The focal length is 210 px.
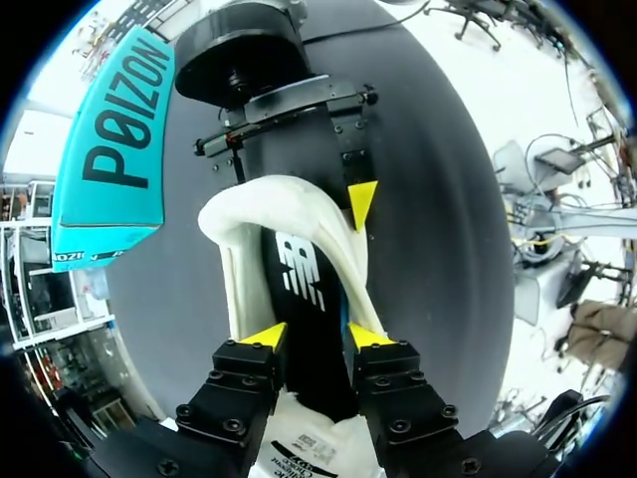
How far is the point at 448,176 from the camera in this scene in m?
0.159

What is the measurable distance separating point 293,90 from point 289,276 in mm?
130

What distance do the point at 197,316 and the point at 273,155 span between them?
208 millimetres

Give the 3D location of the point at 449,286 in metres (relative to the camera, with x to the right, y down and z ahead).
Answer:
(0.118, 0.038, 0.162)

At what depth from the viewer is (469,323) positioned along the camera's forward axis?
0.158 meters

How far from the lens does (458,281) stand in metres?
0.160

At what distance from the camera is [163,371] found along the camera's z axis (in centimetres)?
25.4

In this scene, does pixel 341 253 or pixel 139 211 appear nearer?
pixel 341 253

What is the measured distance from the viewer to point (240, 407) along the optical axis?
5.1 centimetres

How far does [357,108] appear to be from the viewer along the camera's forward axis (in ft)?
0.369

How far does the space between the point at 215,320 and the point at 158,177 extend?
209 mm

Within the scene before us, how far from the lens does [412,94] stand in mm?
160

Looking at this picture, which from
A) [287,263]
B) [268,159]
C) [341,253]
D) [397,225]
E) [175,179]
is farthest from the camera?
[175,179]

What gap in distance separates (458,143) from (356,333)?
192 millimetres

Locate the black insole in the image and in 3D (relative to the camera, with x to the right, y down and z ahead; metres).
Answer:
[300, 284], at (-0.014, 0.028, 0.148)

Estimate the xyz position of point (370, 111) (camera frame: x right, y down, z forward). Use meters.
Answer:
(0.050, -0.129, 0.170)

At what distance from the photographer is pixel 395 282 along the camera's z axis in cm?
17.2
